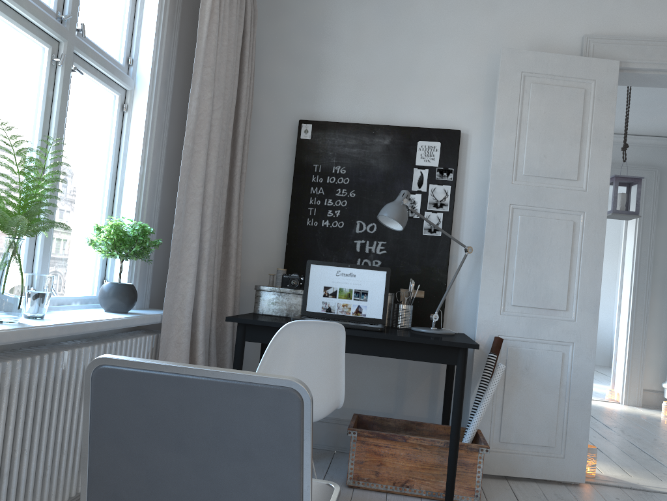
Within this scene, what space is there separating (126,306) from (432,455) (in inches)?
60.7

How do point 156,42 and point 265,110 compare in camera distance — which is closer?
point 156,42

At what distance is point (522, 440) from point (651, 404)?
3.70 m

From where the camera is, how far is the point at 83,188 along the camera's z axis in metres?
2.43

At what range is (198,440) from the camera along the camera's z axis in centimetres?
104

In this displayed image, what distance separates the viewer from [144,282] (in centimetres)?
277

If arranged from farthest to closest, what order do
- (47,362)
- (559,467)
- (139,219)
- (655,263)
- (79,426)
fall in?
1. (655,263)
2. (559,467)
3. (139,219)
4. (79,426)
5. (47,362)

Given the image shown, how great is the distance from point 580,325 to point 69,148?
8.76ft

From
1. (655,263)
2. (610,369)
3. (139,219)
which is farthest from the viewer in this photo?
(610,369)

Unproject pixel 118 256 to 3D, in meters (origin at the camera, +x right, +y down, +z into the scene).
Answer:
(-0.86, -0.02, 2.32)

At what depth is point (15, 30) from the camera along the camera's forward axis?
1.95 meters

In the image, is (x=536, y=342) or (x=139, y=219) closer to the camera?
(x=139, y=219)

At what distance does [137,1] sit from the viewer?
2.67m

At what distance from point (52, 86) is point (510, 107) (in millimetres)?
2280

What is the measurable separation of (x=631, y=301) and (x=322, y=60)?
4398mm

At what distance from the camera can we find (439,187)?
331 cm

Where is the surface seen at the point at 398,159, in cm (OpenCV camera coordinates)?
(38, -59, 335)

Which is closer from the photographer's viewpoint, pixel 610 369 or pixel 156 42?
pixel 156 42

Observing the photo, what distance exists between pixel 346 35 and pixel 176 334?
2044 millimetres

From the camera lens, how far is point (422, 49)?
3421 millimetres

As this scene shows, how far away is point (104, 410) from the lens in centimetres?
106

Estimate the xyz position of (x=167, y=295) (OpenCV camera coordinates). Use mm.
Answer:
(-748, 156, 2595)

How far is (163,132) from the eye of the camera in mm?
2803
